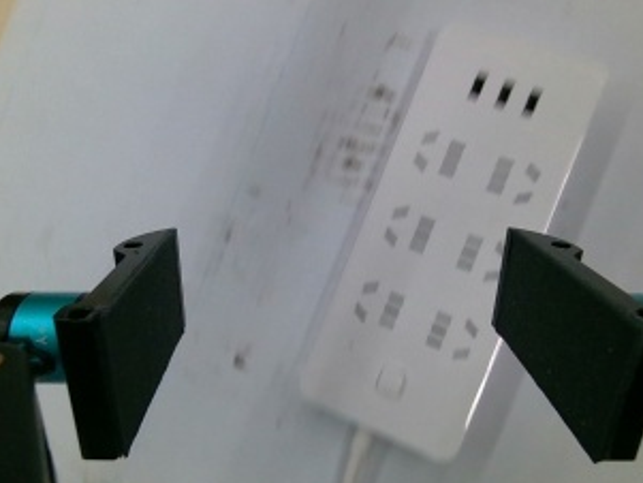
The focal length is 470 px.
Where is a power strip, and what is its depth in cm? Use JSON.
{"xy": [505, 99], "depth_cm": 23.5}
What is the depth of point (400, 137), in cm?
24.4
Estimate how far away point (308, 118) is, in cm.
28.3
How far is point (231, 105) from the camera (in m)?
0.29
